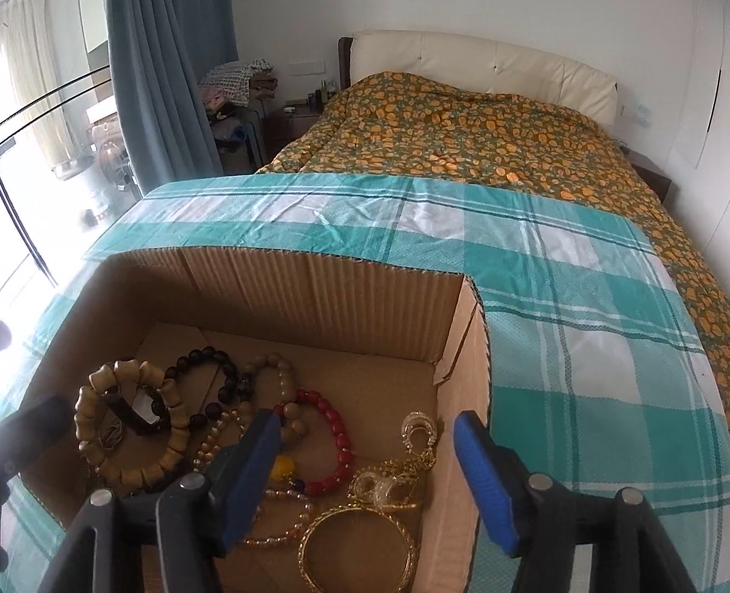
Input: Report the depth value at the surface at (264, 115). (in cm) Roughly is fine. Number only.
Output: 196
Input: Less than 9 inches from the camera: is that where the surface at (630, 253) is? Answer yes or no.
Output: no
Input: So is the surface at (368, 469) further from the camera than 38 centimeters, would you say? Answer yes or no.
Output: no
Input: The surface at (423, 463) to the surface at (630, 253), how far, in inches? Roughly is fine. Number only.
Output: 16
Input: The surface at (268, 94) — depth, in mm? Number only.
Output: 1907
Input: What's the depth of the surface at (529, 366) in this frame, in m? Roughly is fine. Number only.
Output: 0.24
